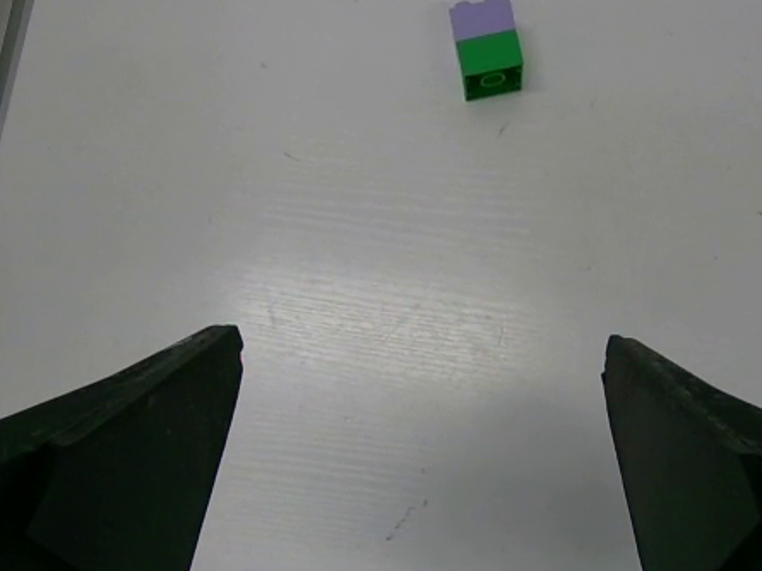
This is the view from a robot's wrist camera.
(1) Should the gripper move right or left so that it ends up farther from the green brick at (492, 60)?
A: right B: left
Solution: B
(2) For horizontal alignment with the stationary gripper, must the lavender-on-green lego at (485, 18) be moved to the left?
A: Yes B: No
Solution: A
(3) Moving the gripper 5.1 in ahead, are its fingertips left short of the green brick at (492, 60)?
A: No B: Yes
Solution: B
